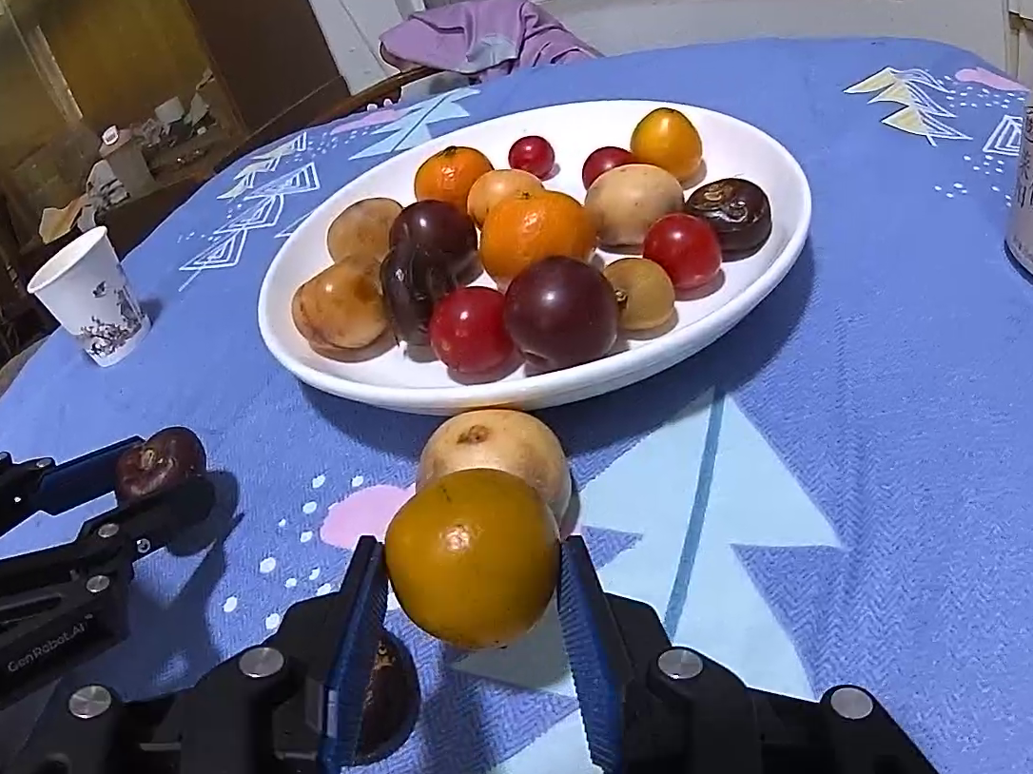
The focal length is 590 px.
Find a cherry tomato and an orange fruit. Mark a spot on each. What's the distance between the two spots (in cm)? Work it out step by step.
Cherry tomato: pixel (684, 243), depth ≈ 20.1 cm
Orange fruit: pixel (525, 230), depth ≈ 21.7 cm
Offset across the image ≈ 5.8 cm
Depth offset = 21.7 - 20.1 = 1.6 cm
Total distance = √(offset across the image² + depth offset²) = √(5.8² + 1.6²) = 6.0 cm
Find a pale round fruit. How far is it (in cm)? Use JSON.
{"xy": [625, 201], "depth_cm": 23.1}
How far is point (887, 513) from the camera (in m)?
0.138
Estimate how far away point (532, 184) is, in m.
0.253
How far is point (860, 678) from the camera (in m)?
0.111
